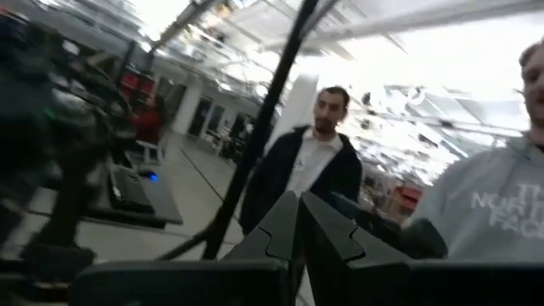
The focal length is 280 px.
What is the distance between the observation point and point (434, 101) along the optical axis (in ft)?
13.52

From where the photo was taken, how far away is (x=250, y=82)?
4.62 metres

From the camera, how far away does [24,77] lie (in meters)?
0.20

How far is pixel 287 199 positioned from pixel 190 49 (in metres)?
4.84

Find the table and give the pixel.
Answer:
(161,197)

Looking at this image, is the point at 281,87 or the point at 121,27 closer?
the point at 281,87

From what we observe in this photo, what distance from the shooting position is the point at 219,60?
4506 mm

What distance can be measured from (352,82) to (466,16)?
173.9 cm

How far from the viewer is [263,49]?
461.0cm

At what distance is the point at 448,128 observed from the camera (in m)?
4.15

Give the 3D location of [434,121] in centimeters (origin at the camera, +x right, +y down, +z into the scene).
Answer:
(245.4, -52.9, 418.4)

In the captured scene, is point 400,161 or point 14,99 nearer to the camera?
point 14,99

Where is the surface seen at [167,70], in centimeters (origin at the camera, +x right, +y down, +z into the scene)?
(-172.6, -136.1, 440.4)

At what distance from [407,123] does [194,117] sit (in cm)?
338.8

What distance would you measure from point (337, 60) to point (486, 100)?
2108 mm

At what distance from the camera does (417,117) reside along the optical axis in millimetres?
4217

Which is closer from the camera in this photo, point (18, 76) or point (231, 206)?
point (18, 76)

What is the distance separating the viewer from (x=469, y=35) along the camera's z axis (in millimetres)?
2876
